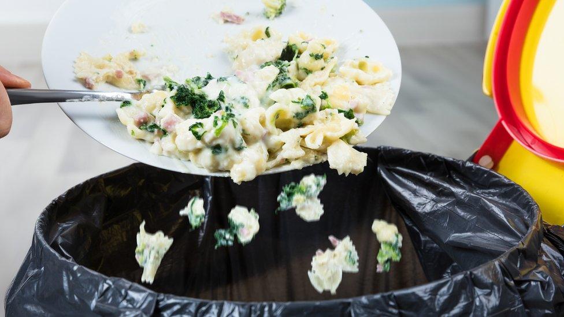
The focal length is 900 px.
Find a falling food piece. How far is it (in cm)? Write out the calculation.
Pixel: (151, 252)
Opposite edges: (144, 222), (147, 282)
Size in pixels = sqrt((147 - 144)^2 + (282 - 222)^2) = 60 px
Actual size ≈ 5.2 cm
Distance = focal length * actual size / size in pixels = 900 * 5.2 / 60 = 78.0 cm
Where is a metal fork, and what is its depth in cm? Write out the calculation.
Pixel: (73, 95)
Opposite edges: (8, 96), (164, 89)
Size in pixels = sqrt((164 - 8)^2 + (96 - 89)^2) = 156 px
Actual size ≈ 11.0 cm
Distance = focal length * actual size / size in pixels = 900 * 11.0 / 156 = 63.5 cm
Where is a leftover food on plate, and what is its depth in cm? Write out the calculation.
Pixel: (257, 105)
Opposite edges: (77, 77), (391, 105)
Size in pixels = sqrt((391 - 77)^2 + (105 - 77)^2) = 315 px
Actual size ≈ 23.8 cm
Distance = focal length * actual size / size in pixels = 900 * 23.8 / 315 = 68.0 cm
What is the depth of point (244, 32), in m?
0.747
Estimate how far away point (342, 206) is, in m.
0.861
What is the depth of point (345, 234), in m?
0.866
